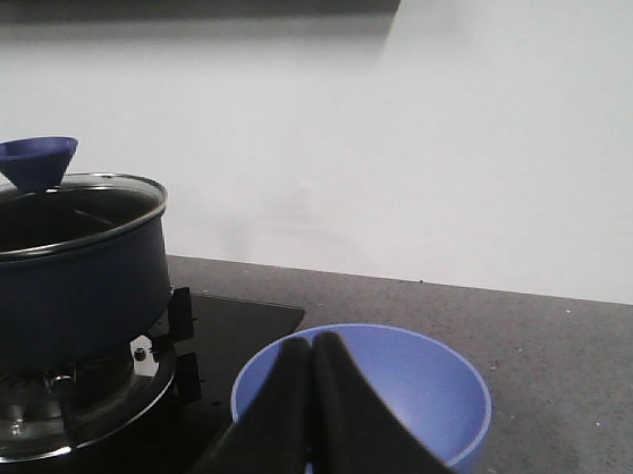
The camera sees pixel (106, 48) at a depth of 63.7 cm.
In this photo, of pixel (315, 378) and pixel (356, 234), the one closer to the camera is pixel (315, 378).
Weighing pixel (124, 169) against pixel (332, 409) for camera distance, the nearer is pixel (332, 409).
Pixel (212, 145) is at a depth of 64.0 cm.
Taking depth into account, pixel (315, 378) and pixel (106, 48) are 64.1 cm apart.
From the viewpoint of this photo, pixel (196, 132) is 64.0 cm away.
